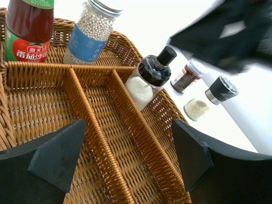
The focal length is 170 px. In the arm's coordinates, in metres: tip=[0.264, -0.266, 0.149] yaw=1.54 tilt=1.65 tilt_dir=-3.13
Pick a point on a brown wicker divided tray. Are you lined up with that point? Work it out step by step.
Brown wicker divided tray: pixel (97, 144)
Where the gripper would land, going straight down: (83, 171)
Error right in the image ≈ 0.002 m
Error up in the image ≈ 0.023 m
Image right, in the arm's axes = (cos(yaw), sin(yaw)) = (cos(1.54), sin(1.54)) = (0.031, 1.000)
Image up, in the arm's axes = (-sin(yaw), cos(yaw)) = (-1.000, 0.031)
Move = error right · image right + error up · image up = 0.002 · (0.031, 1.000) + 0.023 · (-1.000, 0.031) = (-0.023, 0.003) m
Goal = tip + move = (0.264, -0.266) + (-0.023, 0.003) = (0.241, -0.263) m
Distance to move = √((-0.023)² + 0.003²) = 0.023 m
Lined up (within 0.02 m)? 0.023 ≥ 0.02, so no
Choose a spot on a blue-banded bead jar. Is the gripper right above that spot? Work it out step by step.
Blue-banded bead jar: pixel (91, 34)
Where the gripper would land, going straight down: (83, 171)
Error right in the image ≈ -0.058 m, ignoring height (the point only appears right of the landing spot because of the viewpoint)
Error up in the image ≈ 0.172 m
Image right, in the arm's axes = (cos(yaw), sin(yaw)) = (cos(1.54), sin(1.54)) = (0.031, 1.000)
Image up, in the arm's axes = (-sin(yaw), cos(yaw)) = (-1.000, 0.031)
Move = error right · image right + error up · image up = -0.058 · (0.031, 1.000) + 0.172 · (-1.000, 0.031) = (-0.174, -0.053) m
Goal = tip + move = (0.264, -0.266) + (-0.174, -0.053) = (0.090, -0.319) m
Distance to move = √((-0.174)² + (-0.053)²) = 0.182 m
Lined up (within 0.02 m)? 0.182 ≥ 0.02, so no
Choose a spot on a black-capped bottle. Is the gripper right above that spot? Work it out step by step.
Black-capped bottle: pixel (151, 76)
Where the gripper would land, going straight down: (83, 171)
Error right in the image ≈ 0.053 m
Error up in the image ≈ 0.134 m
Image right, in the arm's axes = (cos(yaw), sin(yaw)) = (cos(1.54), sin(1.54)) = (0.031, 1.000)
Image up, in the arm's axes = (-sin(yaw), cos(yaw)) = (-1.000, 0.031)
Move = error right · image right + error up · image up = 0.053 · (0.031, 1.000) + 0.134 · (-1.000, 0.031) = (-0.132, 0.057) m
Goal = tip + move = (0.264, -0.266) + (-0.132, 0.057) = (0.132, -0.209) m
Distance to move = √((-0.132)² + 0.057²) = 0.144 m
Lined up (within 0.02 m)? 0.144 ≥ 0.02, so no
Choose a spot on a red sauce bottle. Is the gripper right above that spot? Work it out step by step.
Red sauce bottle: pixel (29, 32)
Where the gripper would land, going straight down: (83, 171)
Error right in the image ≈ -0.124 m
Error up in the image ≈ 0.110 m
Image right, in the arm's axes = (cos(yaw), sin(yaw)) = (cos(1.54), sin(1.54)) = (0.031, 1.000)
Image up, in the arm's axes = (-sin(yaw), cos(yaw)) = (-1.000, 0.031)
Move = error right · image right + error up · image up = -0.124 · (0.031, 1.000) + 0.110 · (-1.000, 0.031) = (-0.114, -0.121) m
Goal = tip + move = (0.264, -0.266) + (-0.114, -0.121) = (0.150, -0.387) m
Distance to move = √((-0.114)² + (-0.121)²) = 0.166 m
Lined up (within 0.02 m)? 0.166 ≥ 0.02, so no
